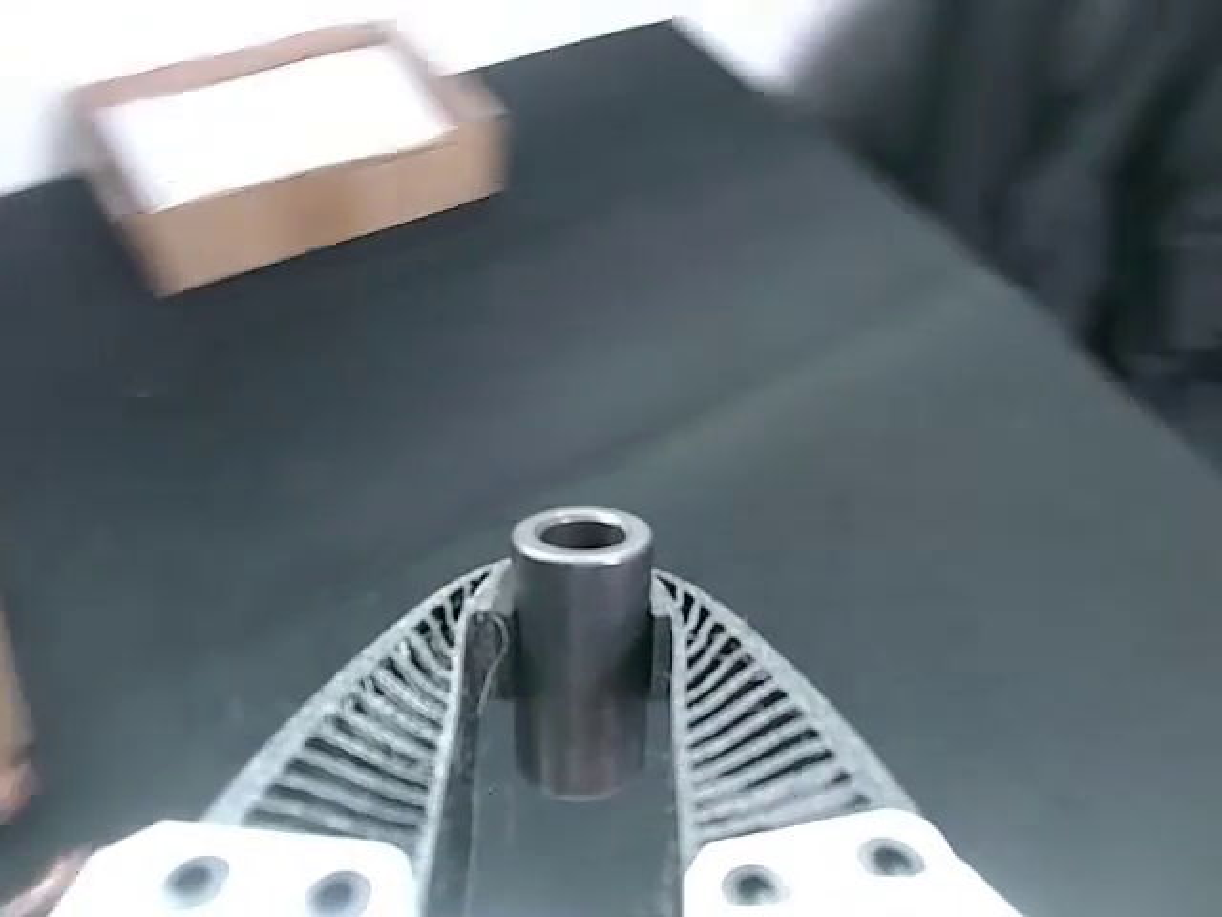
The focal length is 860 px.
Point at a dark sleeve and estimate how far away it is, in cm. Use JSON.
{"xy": [579, 669], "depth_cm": 11.9}
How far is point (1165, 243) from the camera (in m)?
0.709
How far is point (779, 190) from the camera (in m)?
0.552
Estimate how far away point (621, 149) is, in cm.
55.7
